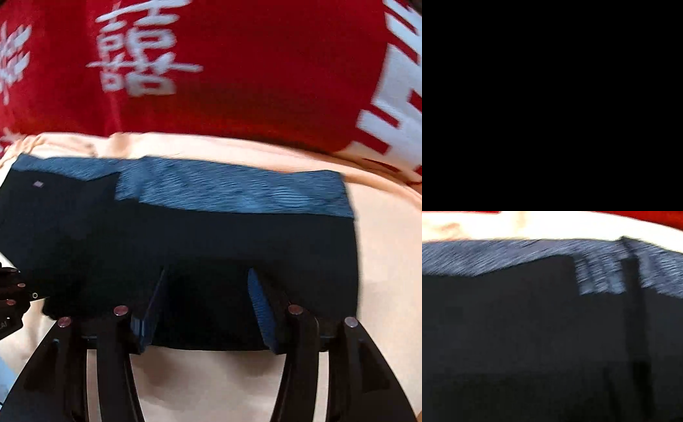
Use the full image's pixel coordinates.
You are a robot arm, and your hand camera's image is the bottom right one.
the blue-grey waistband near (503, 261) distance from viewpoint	8 inches
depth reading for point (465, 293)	7 inches
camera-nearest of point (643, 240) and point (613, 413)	Point (613, 413)
